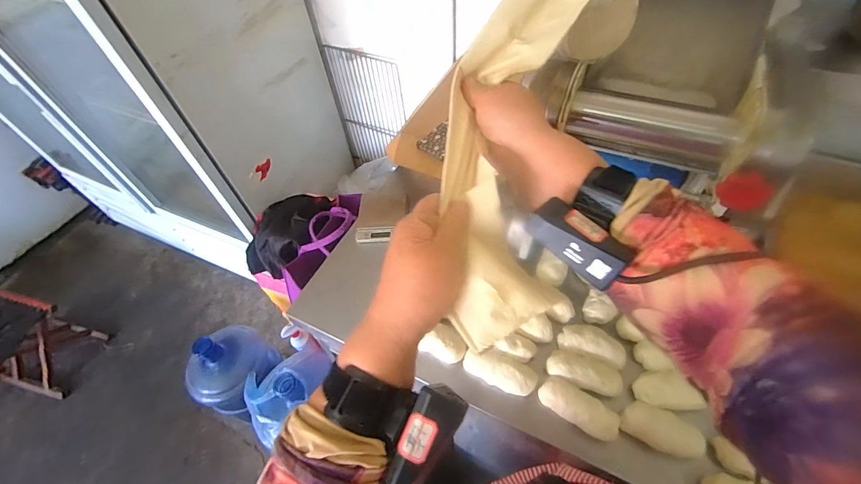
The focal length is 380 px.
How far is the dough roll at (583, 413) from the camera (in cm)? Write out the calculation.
Edges: (541, 385), (619, 434)
True size ≈ 13.1 cm
Size in the image = sqrt((619 - 541)^2 + (434 - 385)^2) = 92 px
Depth = focal length * true size / size in the image = 380 * 13.1 / 92 = 54.1 cm
